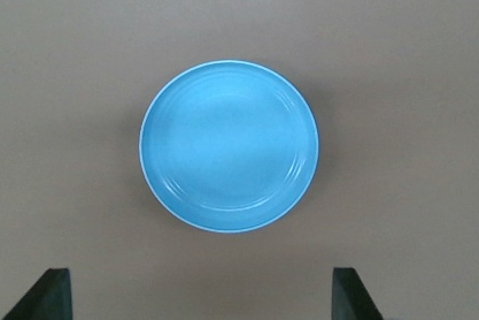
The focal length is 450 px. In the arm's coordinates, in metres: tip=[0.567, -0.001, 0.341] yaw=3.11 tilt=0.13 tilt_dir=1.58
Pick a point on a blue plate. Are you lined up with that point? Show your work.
Blue plate: at (231, 139)
Spot straight below the gripper: (220, 97)
Gap right in the image ≈ 0.013 m
Gap up in the image ≈ -0.049 m
Image right, in the arm's axes = (cos(yaw), sin(yaw)) = (cos(3.11), sin(3.11)) = (-1.000, 0.032)
Image up, in the arm's axes = (-sin(yaw), cos(yaw)) = (-0.032, -1.000)
Move = gap right * image right + gap up * image up = 0.013 * (-1.000, 0.032) + (-0.049) * (-0.032, -1.000) = (-0.011, 0.049) m
Target = tip + move = (0.567, -0.001) + (-0.011, 0.049) = (0.556, 0.048) m
Length of the move = sqrt((-0.011)^2 + 0.049^2) = 0.050 m
Lined up (within 0.02 m)? 0.050 >= 0.02, so no
